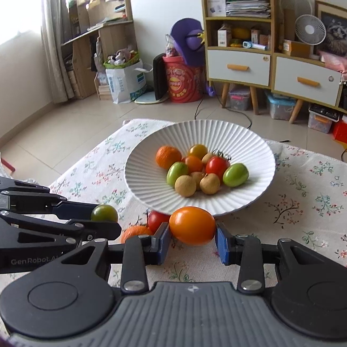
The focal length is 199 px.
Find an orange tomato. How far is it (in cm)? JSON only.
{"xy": [192, 225], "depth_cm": 13.2}
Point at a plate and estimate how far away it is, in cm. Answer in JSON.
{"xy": [151, 170], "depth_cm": 27.9}
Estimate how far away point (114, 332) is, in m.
0.033
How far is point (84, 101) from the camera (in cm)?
166.2
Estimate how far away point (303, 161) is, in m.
0.297
